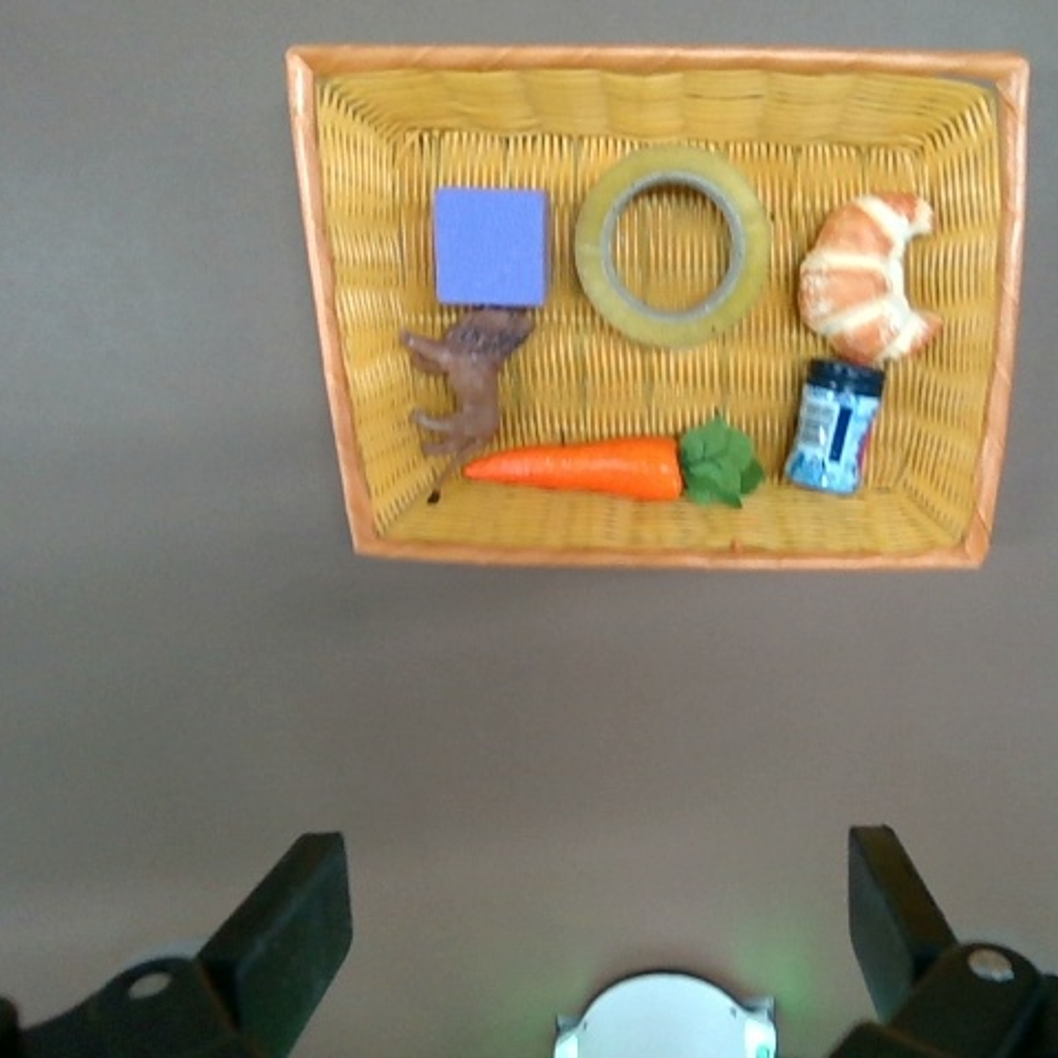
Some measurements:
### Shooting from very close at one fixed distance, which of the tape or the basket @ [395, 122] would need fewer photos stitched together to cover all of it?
the tape

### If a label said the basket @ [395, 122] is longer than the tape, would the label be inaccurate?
no

